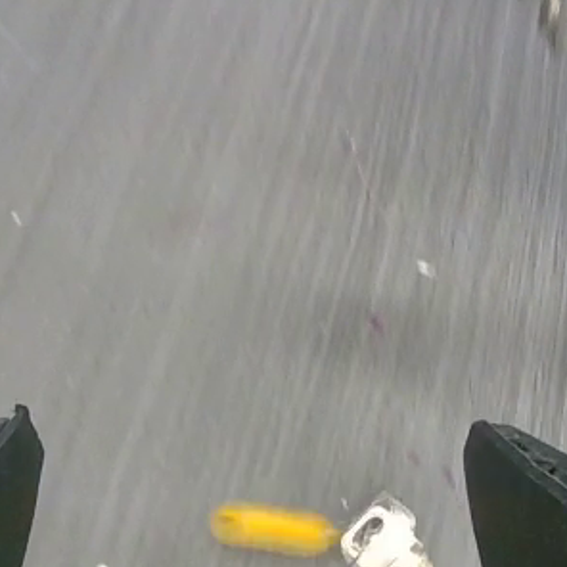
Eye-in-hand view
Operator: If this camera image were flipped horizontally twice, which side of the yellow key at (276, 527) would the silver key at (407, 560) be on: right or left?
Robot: Right.
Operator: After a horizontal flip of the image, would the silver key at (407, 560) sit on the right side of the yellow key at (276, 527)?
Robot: No.
